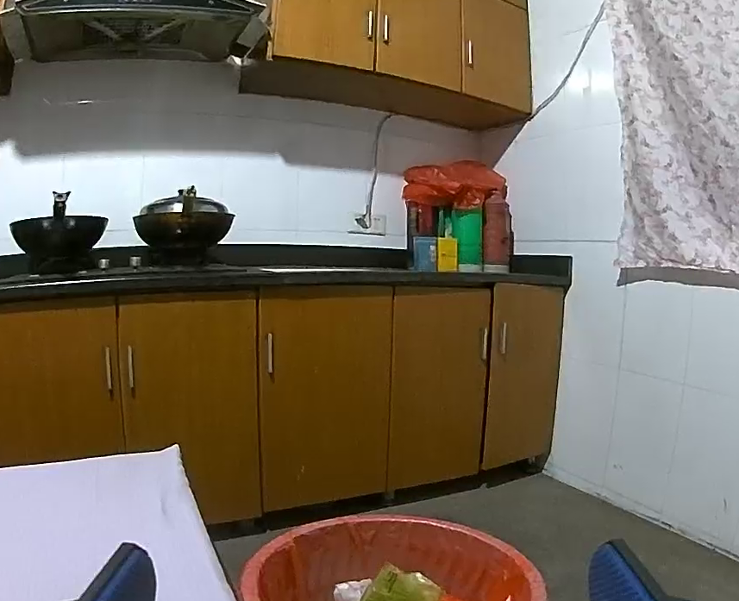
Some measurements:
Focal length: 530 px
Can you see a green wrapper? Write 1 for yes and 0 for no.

1

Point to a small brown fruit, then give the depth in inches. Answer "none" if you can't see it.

none

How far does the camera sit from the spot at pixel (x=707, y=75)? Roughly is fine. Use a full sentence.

The camera's distance to the spot at pixel (x=707, y=75) comes out to 51 inches.

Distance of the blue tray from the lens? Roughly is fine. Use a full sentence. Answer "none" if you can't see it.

none

